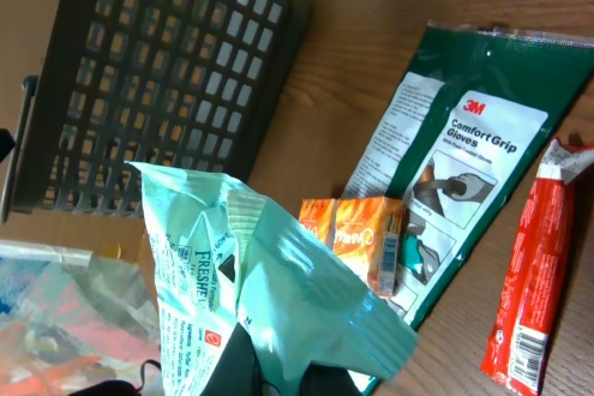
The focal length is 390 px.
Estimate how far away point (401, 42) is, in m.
0.358
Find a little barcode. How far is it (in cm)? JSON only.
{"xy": [528, 352], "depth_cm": 21.4}
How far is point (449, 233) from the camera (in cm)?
26.8
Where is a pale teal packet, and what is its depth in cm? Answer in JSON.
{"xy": [247, 270], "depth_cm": 8.8}
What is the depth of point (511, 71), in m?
0.257
